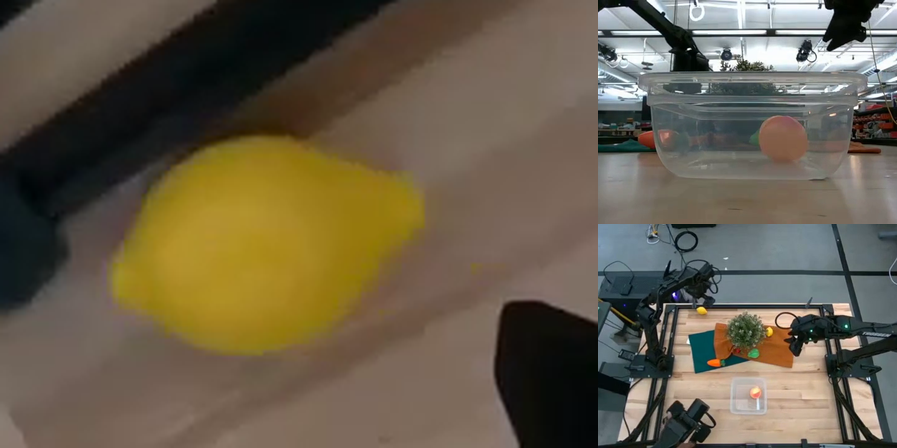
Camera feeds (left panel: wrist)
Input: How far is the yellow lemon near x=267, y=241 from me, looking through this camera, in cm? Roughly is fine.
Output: roughly 18 cm
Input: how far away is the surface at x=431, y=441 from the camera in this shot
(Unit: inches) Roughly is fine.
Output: roughly 9 in
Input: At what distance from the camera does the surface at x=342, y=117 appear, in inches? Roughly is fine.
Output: roughly 8 in
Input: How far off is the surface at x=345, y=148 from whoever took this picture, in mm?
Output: roughly 206 mm
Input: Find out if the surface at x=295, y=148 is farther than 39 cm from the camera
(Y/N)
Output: N
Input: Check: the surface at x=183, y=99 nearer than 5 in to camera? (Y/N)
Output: N
